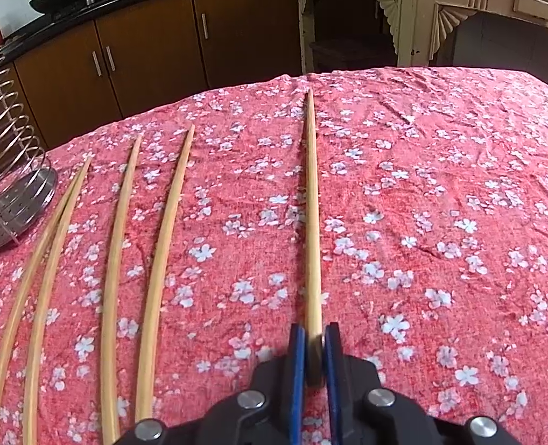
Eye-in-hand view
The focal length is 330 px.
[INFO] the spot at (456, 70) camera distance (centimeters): 35.4
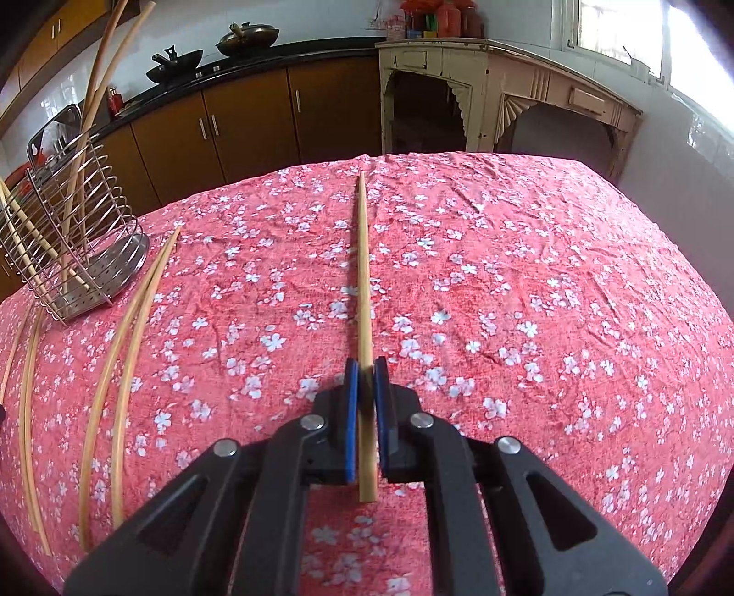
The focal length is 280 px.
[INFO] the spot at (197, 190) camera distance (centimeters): 109.9
